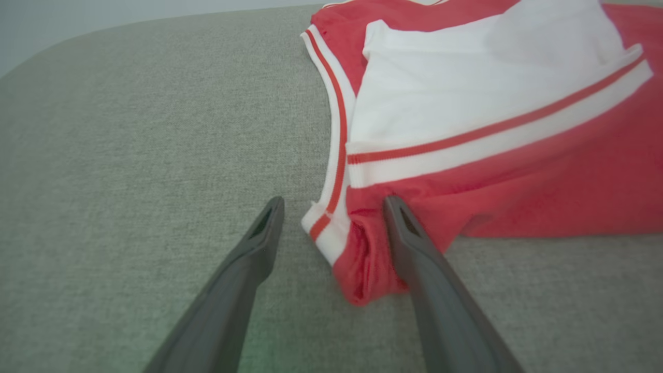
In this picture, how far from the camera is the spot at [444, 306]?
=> The spot at [444, 306] sits about 6.2 cm away.
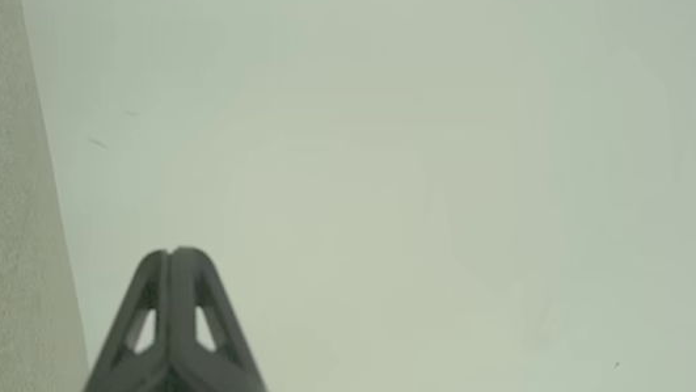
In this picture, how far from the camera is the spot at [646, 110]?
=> The spot at [646, 110] sits about 57.6 cm away.
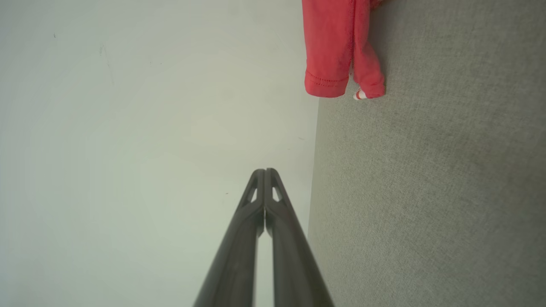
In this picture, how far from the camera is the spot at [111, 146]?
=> The spot at [111, 146] sits about 57.5 cm away.
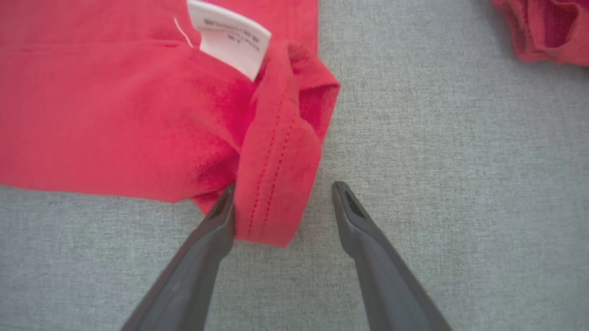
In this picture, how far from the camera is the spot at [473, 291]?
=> The spot at [473, 291] sits about 10.6 cm away.
